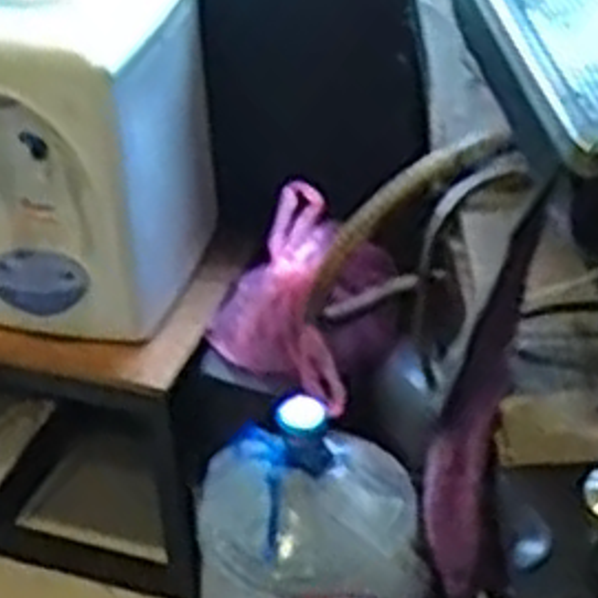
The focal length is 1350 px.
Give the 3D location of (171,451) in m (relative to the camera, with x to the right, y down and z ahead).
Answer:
(-0.199, 0.237, 2.079)

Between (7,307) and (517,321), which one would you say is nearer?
(517,321)

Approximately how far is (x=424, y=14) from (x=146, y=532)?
1016mm

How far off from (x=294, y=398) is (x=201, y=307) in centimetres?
37.4

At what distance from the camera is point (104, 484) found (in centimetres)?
213.6

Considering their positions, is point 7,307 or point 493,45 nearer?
point 493,45

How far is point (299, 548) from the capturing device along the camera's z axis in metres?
1.658

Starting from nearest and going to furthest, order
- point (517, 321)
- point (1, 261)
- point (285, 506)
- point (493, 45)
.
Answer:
point (517, 321)
point (493, 45)
point (285, 506)
point (1, 261)

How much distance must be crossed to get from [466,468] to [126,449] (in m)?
1.181

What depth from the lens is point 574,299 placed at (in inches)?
40.77

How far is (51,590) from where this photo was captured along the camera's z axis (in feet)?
6.764

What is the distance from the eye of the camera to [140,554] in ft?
6.861

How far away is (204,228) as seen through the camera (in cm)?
193.3

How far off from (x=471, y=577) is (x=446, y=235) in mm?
320

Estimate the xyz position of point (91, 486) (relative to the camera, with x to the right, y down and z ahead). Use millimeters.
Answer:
(-336, 303, 2148)

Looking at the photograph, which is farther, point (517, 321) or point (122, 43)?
point (122, 43)

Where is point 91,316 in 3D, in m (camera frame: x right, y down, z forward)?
(-0.284, 0.024, 1.836)

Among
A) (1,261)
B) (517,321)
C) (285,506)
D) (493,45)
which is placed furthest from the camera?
(1,261)

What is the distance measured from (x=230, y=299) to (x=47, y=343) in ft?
0.879

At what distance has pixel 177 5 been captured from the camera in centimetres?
176.5

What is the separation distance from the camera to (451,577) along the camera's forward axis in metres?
1.037

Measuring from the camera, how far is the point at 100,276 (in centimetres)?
182.0

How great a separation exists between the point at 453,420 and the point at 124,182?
0.808 meters
